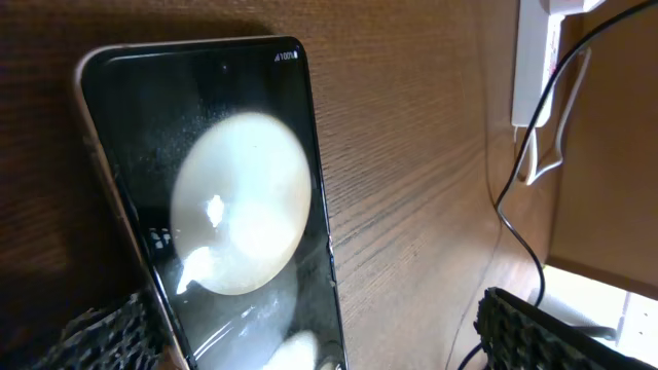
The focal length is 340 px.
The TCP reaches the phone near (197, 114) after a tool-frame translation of 3 centimetres left, 5 centimetres up and 2 centimetres forward.
